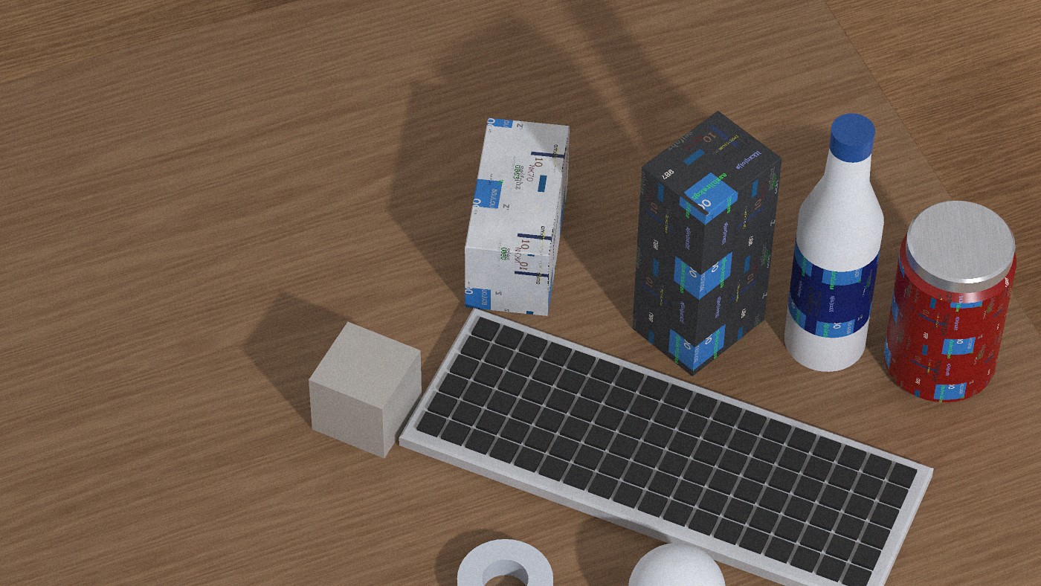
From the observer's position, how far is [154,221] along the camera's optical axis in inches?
95.17

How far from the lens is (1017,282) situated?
3498 millimetres

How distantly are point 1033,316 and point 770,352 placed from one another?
1.186 metres

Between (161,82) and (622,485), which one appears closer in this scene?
(622,485)

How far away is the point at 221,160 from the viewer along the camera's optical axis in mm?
2457

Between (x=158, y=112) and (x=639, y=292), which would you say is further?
(x=158, y=112)

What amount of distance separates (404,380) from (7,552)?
0.302 meters

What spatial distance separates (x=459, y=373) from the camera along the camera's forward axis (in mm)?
2308

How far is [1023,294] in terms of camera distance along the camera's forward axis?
3488mm

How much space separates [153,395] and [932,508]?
22.29 inches

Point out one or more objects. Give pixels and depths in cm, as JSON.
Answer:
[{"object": "jar", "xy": [950, 301], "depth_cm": 222.0}, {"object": "block", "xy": [365, 390], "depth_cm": 224.5}]

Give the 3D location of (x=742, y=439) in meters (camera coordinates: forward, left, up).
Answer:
(2.272, -0.158, -0.105)

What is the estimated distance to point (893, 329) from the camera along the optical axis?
90.22 inches

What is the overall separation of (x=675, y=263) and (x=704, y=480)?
0.505 ft

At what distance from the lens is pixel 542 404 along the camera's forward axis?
2293 millimetres

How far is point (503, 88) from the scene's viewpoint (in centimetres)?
250.7

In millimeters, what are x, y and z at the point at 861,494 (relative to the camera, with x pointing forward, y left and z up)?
(2246, -240, -142)

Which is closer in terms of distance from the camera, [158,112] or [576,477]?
[576,477]
